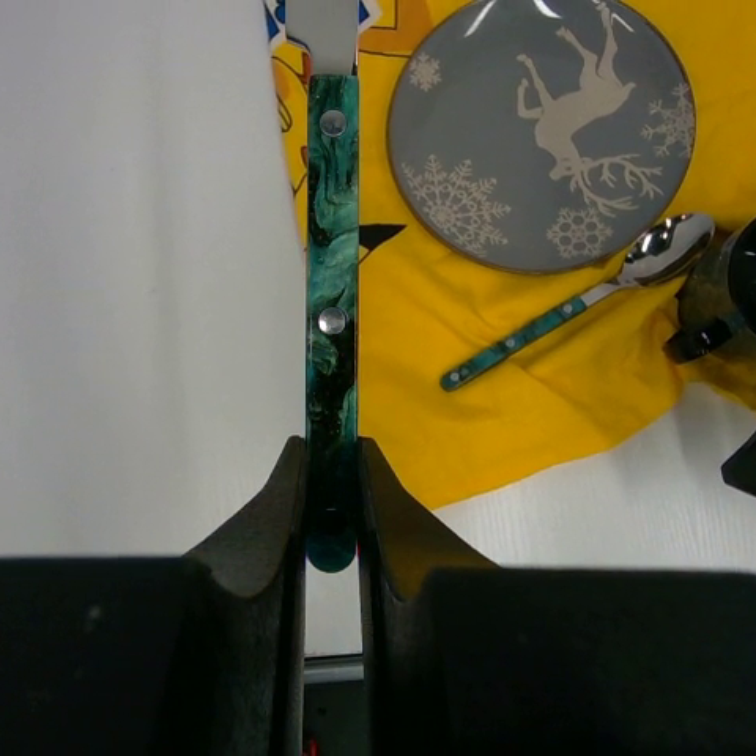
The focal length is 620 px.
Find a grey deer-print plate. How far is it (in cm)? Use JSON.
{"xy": [542, 125], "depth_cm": 44.7}
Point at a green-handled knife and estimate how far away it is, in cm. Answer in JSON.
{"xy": [336, 260], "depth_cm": 13.3}
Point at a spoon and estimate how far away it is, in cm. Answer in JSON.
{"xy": [668, 248], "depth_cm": 41.6}
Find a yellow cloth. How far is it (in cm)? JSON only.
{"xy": [594, 381], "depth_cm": 43.5}
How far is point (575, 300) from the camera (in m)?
0.430
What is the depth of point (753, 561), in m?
0.416
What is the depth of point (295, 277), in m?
0.469
